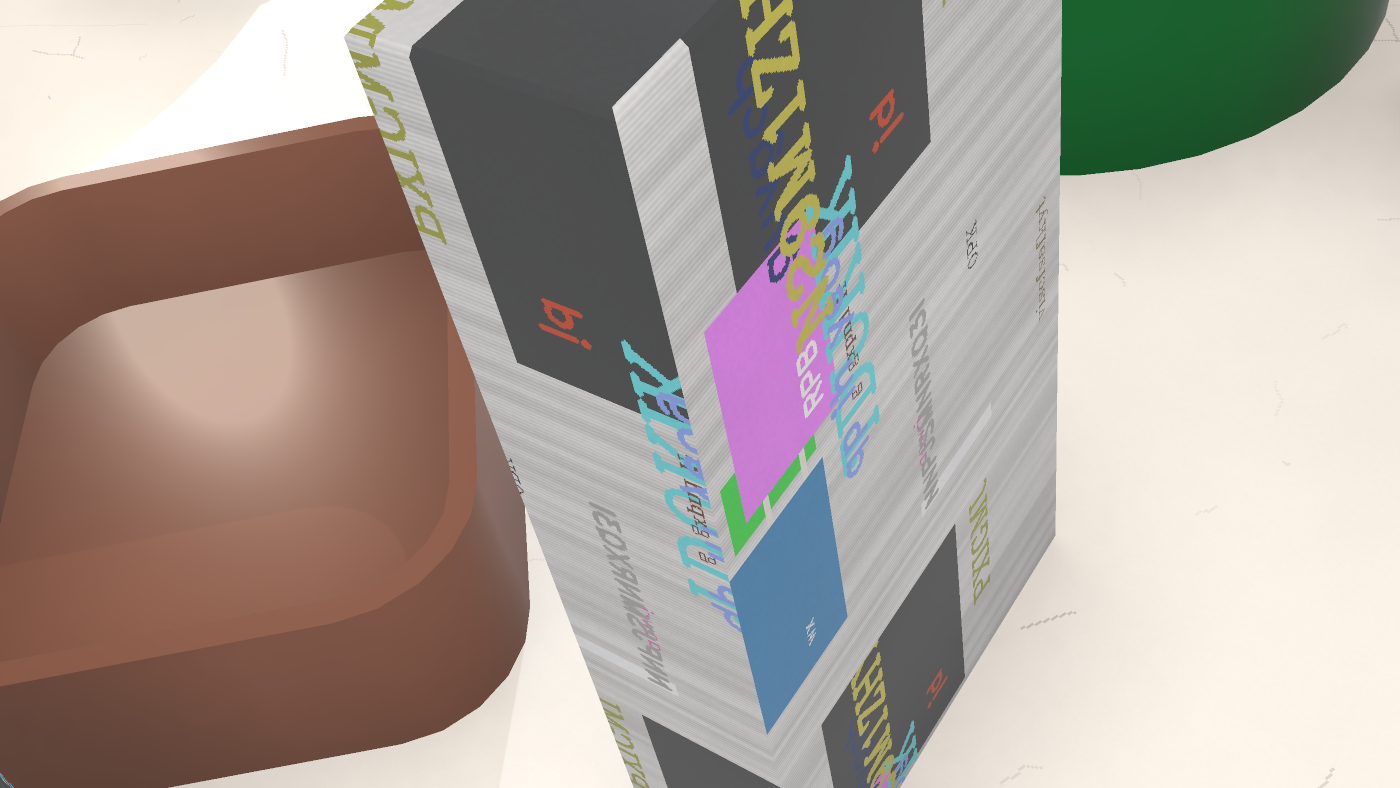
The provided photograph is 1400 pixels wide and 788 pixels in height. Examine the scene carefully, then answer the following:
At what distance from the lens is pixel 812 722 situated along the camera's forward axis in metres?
0.231

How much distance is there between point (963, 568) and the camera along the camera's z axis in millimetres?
266

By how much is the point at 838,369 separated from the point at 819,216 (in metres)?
0.025

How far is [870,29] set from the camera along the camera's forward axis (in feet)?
0.571

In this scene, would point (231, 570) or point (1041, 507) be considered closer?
point (1041, 507)

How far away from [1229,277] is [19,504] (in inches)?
10.65

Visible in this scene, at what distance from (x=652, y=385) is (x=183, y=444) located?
22.0 cm

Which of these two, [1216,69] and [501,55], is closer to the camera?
[501,55]

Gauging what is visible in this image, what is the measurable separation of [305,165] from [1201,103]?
205 mm

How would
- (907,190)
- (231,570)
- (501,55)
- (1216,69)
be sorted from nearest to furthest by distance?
(501,55) < (907,190) < (231,570) < (1216,69)

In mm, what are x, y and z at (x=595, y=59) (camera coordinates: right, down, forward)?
(-9, -30, 145)

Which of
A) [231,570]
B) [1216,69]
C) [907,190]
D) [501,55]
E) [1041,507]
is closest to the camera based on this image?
[501,55]

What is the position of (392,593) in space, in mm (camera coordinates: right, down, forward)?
(-53, 34, 273)

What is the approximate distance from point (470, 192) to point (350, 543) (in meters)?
0.183

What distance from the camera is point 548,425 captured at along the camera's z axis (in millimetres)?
189

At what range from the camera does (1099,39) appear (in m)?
0.346

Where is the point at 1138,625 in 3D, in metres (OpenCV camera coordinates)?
(0.080, 0.042, 0.292)

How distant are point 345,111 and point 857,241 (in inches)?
11.10

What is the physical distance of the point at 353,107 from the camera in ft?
1.443

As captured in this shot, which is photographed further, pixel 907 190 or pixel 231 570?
pixel 231 570

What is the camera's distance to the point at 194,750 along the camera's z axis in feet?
0.964

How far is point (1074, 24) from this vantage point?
1.126ft

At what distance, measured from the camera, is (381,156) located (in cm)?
36.8
